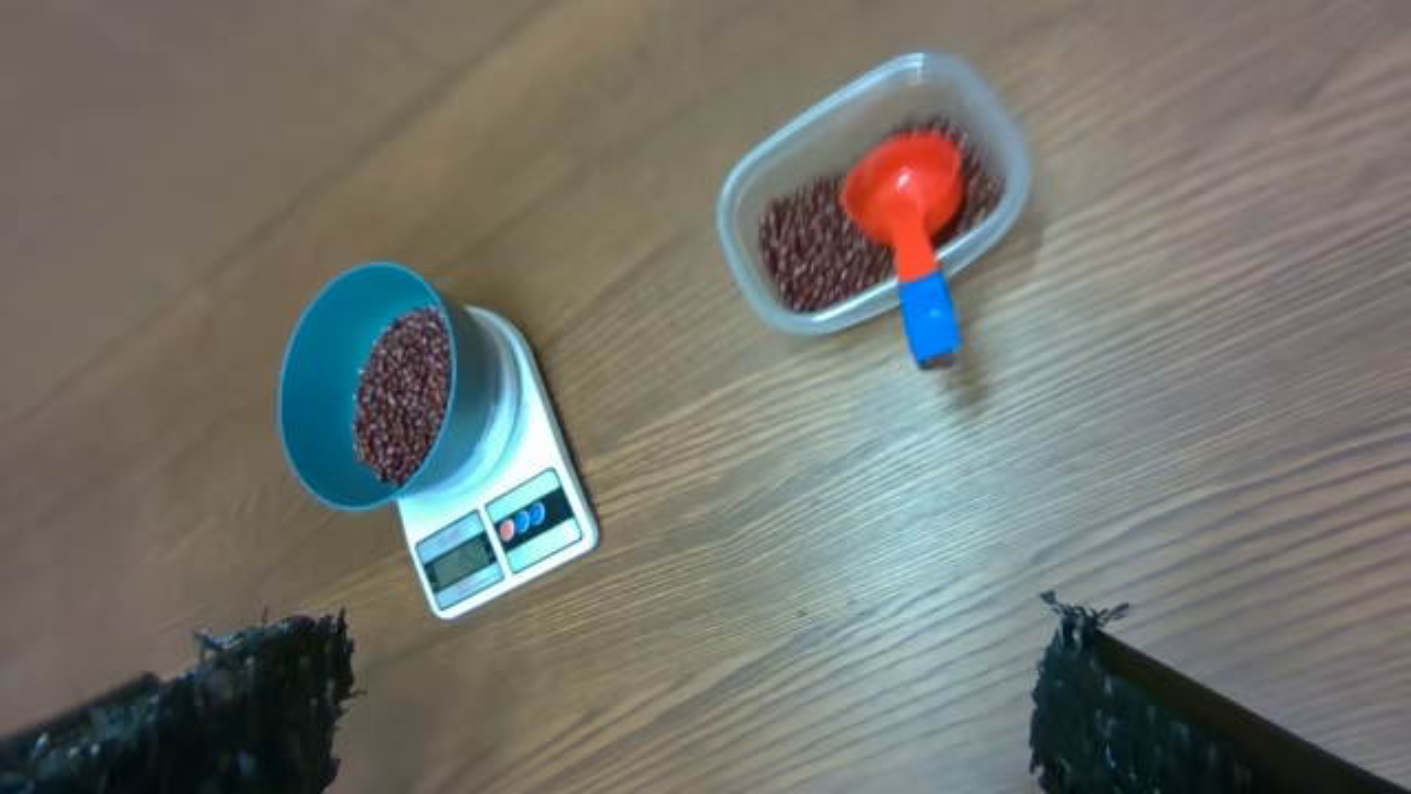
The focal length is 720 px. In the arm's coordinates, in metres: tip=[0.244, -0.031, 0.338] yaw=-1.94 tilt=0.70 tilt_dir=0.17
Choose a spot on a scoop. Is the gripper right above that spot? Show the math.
Scoop: at (905, 188)
Where the gripper would land: (939, 542)
Gap right in the picture ≈ -0.005 m
Gap up in the picture ≈ 0.191 m
Picture right, in the arm's axes = (cos(yaw), sin(yaw)) = (cos(-1.94), sin(-1.94)) = (-0.361, -0.933)
Picture up, in the arm's axes = (-sin(yaw), cos(yaw)) = (0.933, -0.361)
Move = gap right × picture right + gap up × picture up = -0.005 × (-0.361, -0.933) + 0.191 × (0.933, -0.361) = (0.180, -0.064) m
Target = tip + move = (0.244, -0.031) + (0.180, -0.064) = (0.424, -0.095) m
Length of the move = √(0.180² + (-0.064)²) = 0.191 m
Lined up (within 0.02 m)? 0.191 ≥ 0.02, so no
